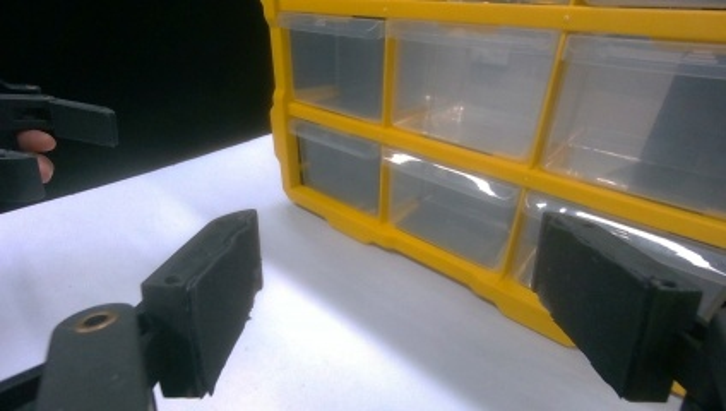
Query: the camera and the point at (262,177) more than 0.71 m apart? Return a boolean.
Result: false
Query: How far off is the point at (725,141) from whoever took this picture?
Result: about 18.0 cm
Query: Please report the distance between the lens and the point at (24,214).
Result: about 40.5 cm
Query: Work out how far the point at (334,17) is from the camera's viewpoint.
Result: about 29.7 cm
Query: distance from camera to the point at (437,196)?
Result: about 30.9 cm
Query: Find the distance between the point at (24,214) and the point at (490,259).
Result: about 48.6 cm
